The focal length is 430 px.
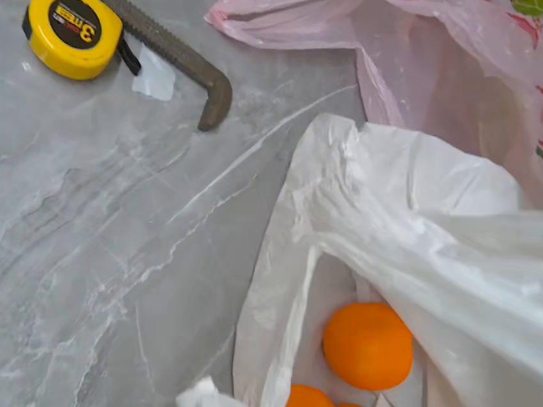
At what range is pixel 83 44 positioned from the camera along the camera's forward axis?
285 millimetres

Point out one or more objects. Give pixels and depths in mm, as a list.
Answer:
- grey L-shaped metal bar [172, 53]: 350 mm
- yellow tape measure [74, 23]: 284 mm

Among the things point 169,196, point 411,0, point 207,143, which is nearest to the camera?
point 169,196

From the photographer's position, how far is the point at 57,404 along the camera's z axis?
25.6cm

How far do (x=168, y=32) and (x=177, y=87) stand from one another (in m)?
0.04

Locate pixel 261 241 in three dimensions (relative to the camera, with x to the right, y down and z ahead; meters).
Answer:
(-0.011, 0.033, 0.384)

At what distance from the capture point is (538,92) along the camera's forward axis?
0.45m

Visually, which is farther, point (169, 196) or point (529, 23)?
point (529, 23)

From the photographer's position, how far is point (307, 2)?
403 mm

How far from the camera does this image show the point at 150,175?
1.073ft

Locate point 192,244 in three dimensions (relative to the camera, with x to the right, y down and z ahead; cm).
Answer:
(-6.5, 3.2, 34.1)

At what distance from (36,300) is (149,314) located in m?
0.08

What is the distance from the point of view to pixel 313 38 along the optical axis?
1.436ft

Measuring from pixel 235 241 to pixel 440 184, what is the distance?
0.16 m

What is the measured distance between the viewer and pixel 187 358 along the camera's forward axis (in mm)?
320

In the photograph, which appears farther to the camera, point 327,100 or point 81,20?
point 327,100

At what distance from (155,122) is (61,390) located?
7.74 inches

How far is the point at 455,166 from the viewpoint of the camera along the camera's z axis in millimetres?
306
